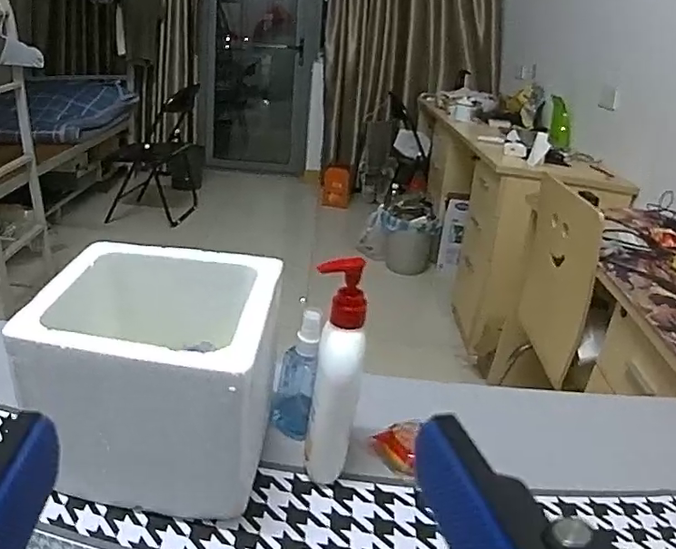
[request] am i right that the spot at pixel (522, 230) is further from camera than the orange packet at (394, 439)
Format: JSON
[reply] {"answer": true}
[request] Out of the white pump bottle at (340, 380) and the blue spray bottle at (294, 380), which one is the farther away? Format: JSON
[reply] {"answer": "blue spray bottle"}
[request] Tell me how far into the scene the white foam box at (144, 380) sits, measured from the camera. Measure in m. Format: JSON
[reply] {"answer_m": 0.336}
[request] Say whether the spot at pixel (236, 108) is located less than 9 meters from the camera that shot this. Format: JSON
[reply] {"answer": true}
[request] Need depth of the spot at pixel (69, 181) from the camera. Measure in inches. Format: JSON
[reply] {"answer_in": 119.3}
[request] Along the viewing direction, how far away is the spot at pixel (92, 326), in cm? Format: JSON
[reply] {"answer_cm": 45.0}
